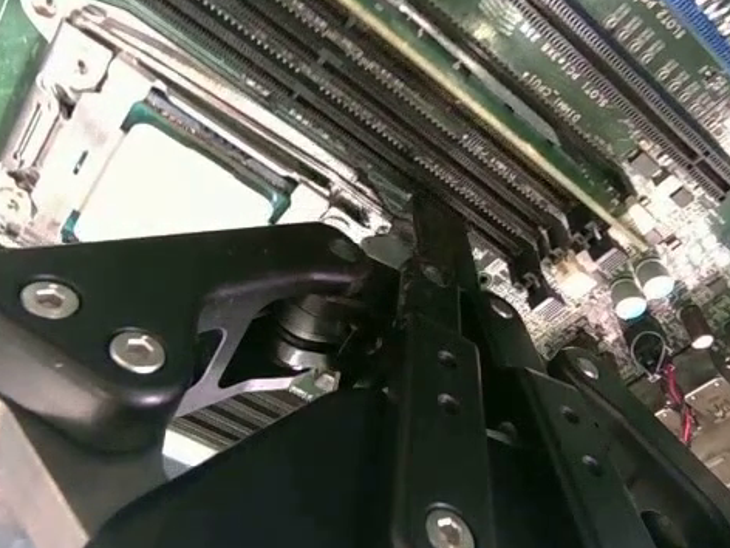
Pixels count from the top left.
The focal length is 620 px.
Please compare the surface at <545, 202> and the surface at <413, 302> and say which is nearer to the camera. The surface at <413, 302>
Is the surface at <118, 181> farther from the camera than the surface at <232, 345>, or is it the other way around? The surface at <118, 181>
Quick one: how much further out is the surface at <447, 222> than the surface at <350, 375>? 1.3 inches
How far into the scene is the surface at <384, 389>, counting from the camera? 3.6 inches
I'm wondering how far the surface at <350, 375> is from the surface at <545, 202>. 2.8 inches
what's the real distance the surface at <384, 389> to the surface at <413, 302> 1.0 inches
